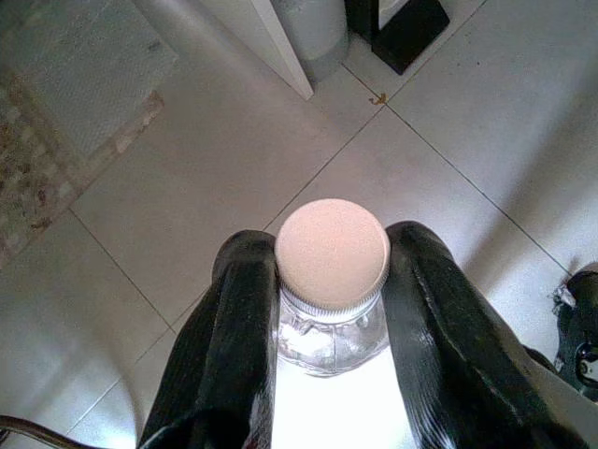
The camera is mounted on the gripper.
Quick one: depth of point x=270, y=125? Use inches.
27.8
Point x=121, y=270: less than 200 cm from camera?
Yes.
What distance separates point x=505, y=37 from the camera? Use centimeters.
62.6
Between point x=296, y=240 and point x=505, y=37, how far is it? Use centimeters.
70.6
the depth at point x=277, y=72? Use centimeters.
69.3
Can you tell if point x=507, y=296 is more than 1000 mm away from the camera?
No.
